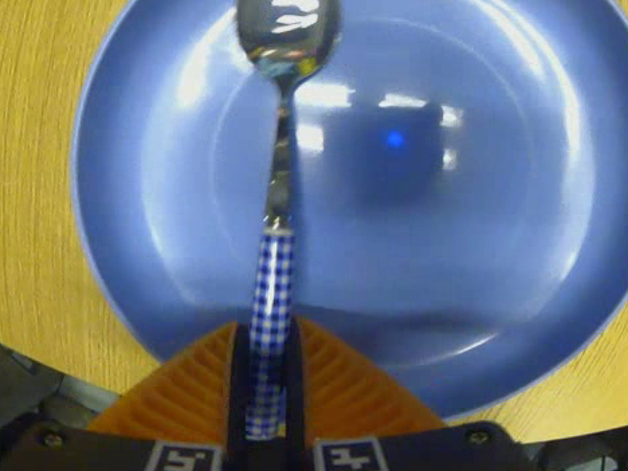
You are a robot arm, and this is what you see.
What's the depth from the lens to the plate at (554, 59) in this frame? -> 12.5 cm.
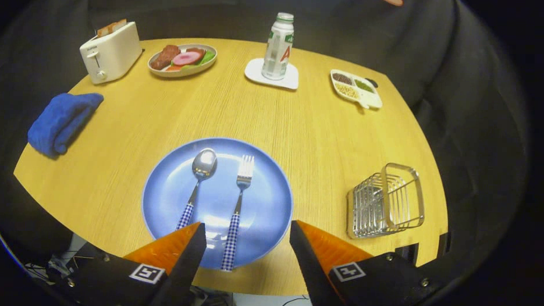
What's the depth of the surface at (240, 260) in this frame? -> 19.1 cm.
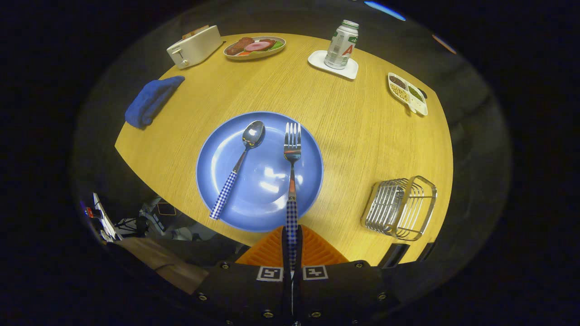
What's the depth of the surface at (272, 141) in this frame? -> 24.8 cm.
